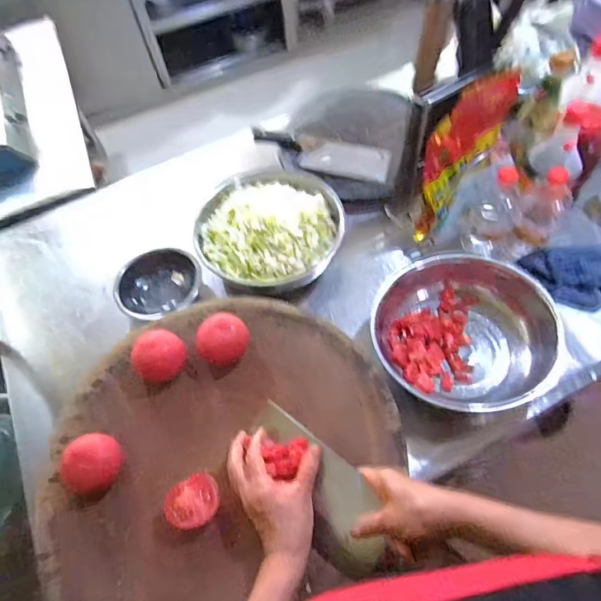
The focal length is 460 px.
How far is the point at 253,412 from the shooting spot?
0.638m

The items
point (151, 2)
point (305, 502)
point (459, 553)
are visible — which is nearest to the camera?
point (459, 553)

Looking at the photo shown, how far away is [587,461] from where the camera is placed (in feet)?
5.025

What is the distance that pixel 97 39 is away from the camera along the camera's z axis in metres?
2.119

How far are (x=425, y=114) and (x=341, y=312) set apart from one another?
0.329 m

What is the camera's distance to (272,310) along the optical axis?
27.49 inches

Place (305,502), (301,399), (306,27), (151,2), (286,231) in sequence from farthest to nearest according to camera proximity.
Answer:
1. (306,27)
2. (151,2)
3. (286,231)
4. (301,399)
5. (305,502)

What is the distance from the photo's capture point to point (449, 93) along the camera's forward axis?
0.663 m

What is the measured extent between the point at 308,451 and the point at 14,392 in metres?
0.520

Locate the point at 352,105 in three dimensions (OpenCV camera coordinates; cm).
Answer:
(11.2, -41.9, 99.6)

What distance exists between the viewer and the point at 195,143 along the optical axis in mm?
2457

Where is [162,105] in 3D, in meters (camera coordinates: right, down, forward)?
(-0.695, -0.982, 2.333)

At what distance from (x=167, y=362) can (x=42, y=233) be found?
1.516ft

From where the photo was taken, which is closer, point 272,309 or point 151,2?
point 272,309

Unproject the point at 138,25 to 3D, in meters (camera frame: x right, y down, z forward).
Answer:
(-0.753, -1.278, 2.153)

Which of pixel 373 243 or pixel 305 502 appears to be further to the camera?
pixel 373 243

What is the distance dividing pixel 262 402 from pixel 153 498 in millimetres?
182

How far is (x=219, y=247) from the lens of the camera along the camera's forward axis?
792mm

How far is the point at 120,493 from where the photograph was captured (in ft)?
1.939

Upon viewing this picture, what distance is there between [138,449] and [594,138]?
86.9 cm

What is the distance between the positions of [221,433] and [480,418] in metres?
0.383

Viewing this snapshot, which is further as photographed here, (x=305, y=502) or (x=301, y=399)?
(x=301, y=399)

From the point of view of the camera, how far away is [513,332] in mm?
709
